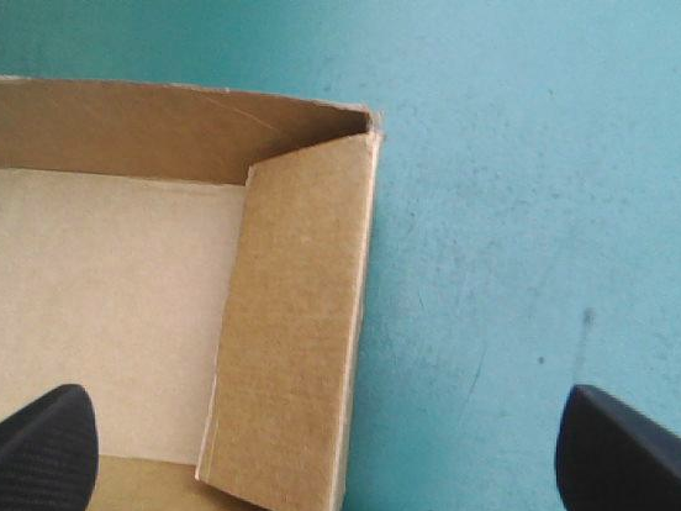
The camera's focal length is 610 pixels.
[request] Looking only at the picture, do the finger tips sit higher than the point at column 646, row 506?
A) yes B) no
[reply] A
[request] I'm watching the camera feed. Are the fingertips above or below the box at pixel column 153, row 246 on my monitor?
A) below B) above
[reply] A
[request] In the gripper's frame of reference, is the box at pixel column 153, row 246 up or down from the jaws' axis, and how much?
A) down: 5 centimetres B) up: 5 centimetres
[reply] A
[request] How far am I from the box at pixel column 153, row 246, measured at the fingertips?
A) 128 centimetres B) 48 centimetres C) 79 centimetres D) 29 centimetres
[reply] D
